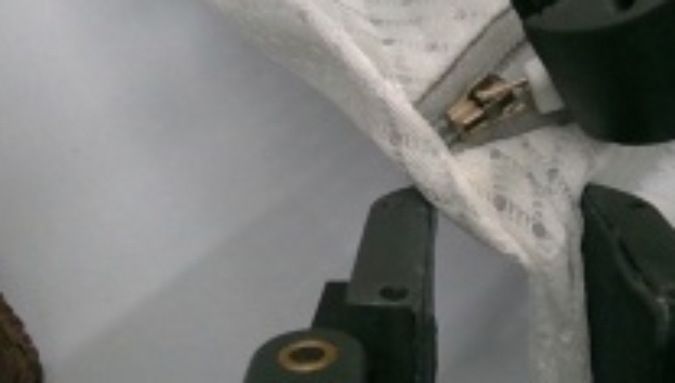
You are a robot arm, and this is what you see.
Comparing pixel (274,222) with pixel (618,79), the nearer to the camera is pixel (618,79).
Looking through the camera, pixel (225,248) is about 14.9 cm away.
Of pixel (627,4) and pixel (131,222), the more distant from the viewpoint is pixel (131,222).
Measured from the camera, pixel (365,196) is 15.5 cm away.
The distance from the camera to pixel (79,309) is 14.2 cm.
